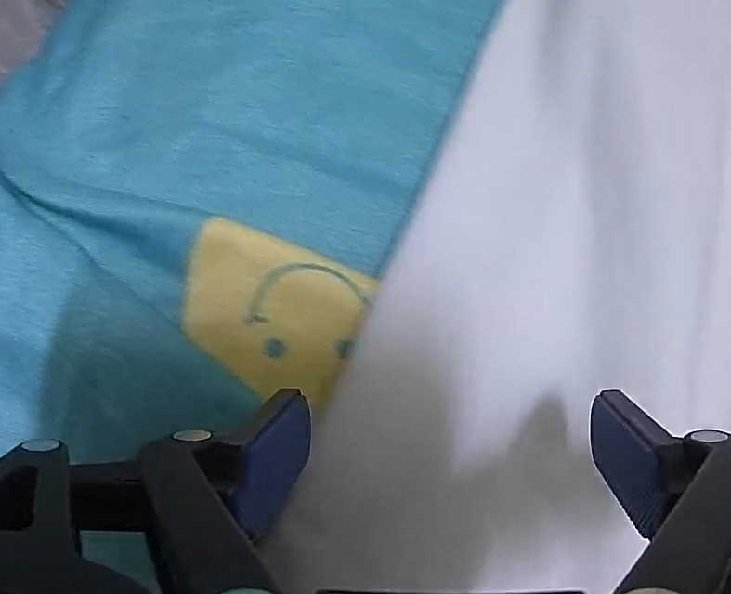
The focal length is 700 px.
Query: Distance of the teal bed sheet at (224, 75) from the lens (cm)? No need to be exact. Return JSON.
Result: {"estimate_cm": 20}
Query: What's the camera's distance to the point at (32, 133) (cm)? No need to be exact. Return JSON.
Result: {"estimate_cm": 20}
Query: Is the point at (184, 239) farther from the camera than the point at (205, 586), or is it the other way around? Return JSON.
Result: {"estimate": "point at (184, 239)"}
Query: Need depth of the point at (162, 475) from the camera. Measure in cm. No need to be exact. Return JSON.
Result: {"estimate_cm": 9}
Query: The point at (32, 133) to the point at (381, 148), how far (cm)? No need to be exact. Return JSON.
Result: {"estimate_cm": 11}
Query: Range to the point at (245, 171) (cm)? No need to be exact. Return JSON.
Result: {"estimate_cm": 20}
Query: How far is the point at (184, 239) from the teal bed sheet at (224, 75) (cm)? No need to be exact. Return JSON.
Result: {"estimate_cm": 6}
